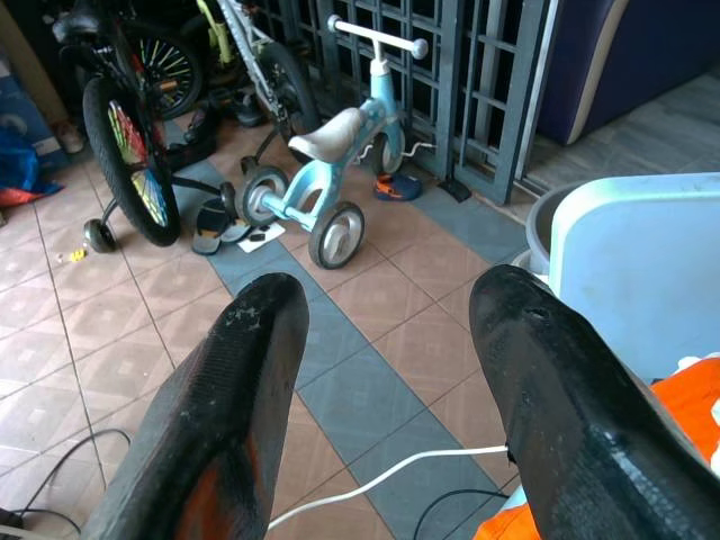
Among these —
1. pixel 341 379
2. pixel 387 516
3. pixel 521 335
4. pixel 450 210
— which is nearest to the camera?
pixel 521 335

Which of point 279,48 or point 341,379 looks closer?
point 341,379

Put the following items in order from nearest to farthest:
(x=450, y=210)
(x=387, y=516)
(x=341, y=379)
1. (x=387, y=516)
2. (x=341, y=379)
3. (x=450, y=210)

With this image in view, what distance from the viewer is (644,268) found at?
1.114 ft

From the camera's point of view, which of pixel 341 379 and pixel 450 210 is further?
pixel 450 210

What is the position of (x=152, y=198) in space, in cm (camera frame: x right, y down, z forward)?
(-56.7, -18.3, 119.6)

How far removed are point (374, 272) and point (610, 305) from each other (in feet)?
2.57

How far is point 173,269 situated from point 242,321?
3.980ft

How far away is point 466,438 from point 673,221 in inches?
25.19

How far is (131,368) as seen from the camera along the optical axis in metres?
1.00

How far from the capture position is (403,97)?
1297 mm

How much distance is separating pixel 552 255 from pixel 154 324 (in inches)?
38.76

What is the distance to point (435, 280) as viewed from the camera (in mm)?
1091

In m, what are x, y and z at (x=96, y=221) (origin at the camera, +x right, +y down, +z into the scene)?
(-0.724, -0.125, 1.205)

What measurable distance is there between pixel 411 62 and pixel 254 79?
502 mm

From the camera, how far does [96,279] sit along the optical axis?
46.58 inches

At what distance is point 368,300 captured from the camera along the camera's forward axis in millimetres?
1073

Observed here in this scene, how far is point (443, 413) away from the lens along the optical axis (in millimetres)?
884

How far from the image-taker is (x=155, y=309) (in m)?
1.10

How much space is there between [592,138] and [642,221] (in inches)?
47.26

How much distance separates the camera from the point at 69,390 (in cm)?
97.6

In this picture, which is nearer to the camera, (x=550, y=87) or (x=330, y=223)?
(x=330, y=223)

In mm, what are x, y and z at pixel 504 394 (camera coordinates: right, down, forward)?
(27, 24, 87)
